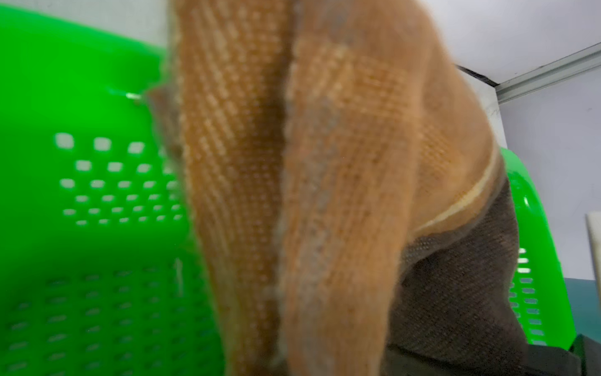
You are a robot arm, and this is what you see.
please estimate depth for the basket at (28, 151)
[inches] 3.9 inches.
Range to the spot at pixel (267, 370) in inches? 2.8 inches.
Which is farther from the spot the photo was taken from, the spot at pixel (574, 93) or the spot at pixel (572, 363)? The spot at pixel (574, 93).
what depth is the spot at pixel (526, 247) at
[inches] 9.2 inches.
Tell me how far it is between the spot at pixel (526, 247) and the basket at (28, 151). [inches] 12.6 inches.
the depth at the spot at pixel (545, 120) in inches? 19.7 inches.
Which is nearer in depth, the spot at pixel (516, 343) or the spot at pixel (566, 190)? The spot at pixel (516, 343).
